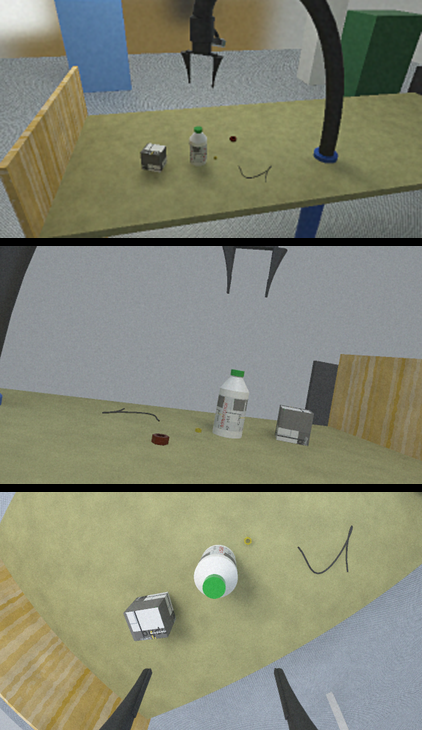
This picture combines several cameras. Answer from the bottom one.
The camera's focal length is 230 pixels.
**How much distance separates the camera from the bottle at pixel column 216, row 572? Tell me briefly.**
The distance from the camera to the bottle at pixel column 216, row 572 is 0.299 m.

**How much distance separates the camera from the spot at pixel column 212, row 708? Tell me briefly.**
The distance from the camera to the spot at pixel column 212, row 708 is 1.683 m.

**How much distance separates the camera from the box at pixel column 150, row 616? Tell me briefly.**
The distance from the camera to the box at pixel column 150, row 616 is 0.393 m.

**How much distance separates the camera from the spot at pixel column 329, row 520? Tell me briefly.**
The distance from the camera to the spot at pixel column 329, row 520 is 0.362 m.

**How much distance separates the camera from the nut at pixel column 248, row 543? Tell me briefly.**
The distance from the camera to the nut at pixel column 248, row 543 is 0.391 m.

